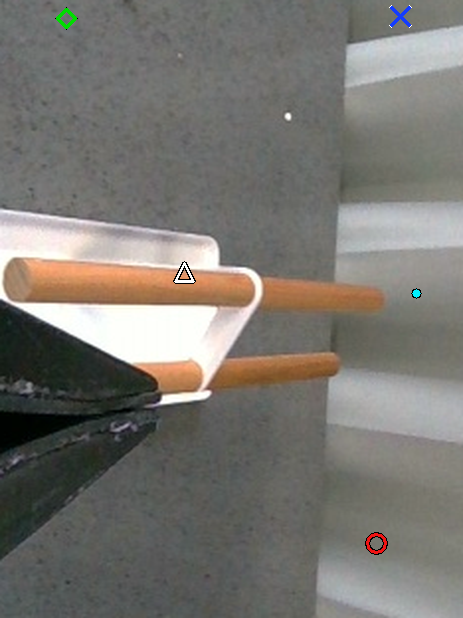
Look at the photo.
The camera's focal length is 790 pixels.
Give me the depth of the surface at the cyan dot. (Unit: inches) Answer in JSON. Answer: {"estimate_in": 25.1}
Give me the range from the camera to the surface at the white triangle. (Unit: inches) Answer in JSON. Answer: {"estimate_in": 12.6}
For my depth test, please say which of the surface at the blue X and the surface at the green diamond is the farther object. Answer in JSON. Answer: {"estimate": "surface at the blue X"}
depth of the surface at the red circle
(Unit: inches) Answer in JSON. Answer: {"estimate_in": 26.5}
